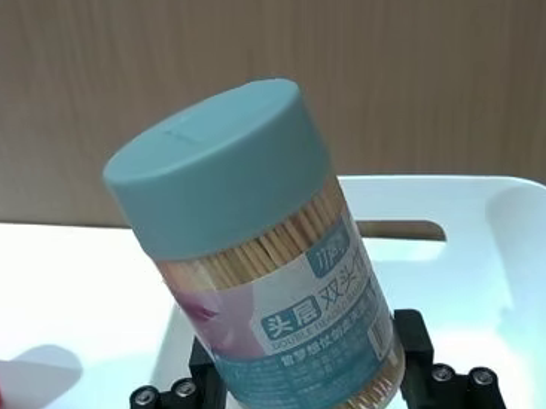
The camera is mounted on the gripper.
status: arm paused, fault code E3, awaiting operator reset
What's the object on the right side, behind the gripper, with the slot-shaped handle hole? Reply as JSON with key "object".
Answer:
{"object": "white plastic bin"}
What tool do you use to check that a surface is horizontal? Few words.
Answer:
a spirit level
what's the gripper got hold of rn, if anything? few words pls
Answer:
a container of toothpicks
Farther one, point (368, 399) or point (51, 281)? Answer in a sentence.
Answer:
I think point (51, 281).
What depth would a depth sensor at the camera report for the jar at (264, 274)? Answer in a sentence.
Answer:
Its depth is about 11.4 centimeters.
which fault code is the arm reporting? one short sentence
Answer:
The arm is reporting fault code E3.
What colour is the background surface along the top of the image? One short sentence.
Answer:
It's a brown, wood-like colour.
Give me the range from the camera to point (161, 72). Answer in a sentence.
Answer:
That's 40.6 centimeters.
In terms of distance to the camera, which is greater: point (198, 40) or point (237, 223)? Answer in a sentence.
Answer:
The farther one is point (198, 40).
